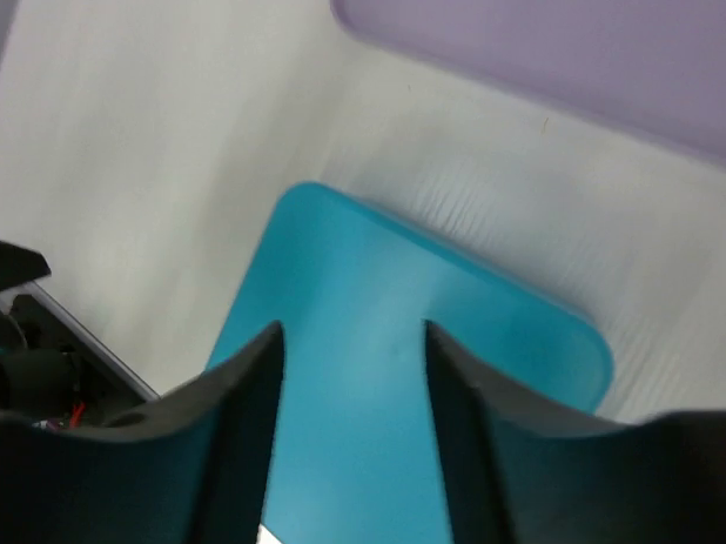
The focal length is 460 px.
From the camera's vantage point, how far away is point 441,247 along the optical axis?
215 millimetres

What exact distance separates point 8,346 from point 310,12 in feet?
1.261

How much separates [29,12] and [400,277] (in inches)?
19.35

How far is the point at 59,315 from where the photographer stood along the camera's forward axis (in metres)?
0.425

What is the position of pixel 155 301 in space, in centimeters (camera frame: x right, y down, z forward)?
(-17.1, 2.4, 37.5)

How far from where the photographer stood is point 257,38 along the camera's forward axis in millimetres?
334

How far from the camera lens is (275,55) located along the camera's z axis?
32.7cm

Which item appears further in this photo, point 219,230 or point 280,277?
point 219,230

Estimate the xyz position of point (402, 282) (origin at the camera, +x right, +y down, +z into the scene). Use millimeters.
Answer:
(19, 5, 218)

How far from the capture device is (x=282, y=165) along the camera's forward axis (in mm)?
325

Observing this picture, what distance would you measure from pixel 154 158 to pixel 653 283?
0.365 m

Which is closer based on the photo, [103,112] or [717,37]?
[717,37]

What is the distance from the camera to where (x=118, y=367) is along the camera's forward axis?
391mm

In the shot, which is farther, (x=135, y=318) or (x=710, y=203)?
(x=135, y=318)

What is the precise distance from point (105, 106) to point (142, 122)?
0.171 feet

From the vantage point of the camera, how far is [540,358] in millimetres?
197

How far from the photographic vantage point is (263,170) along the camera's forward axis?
1.087ft

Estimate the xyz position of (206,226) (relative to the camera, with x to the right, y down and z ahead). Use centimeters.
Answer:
(-12.1, -3.5, 35.3)

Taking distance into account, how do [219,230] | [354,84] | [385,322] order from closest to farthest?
[385,322] → [354,84] → [219,230]

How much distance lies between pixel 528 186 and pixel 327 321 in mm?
135

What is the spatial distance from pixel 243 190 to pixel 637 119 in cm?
25.3

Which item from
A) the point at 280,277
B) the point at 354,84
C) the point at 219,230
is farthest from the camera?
the point at 219,230

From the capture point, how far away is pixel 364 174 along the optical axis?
29.9 cm
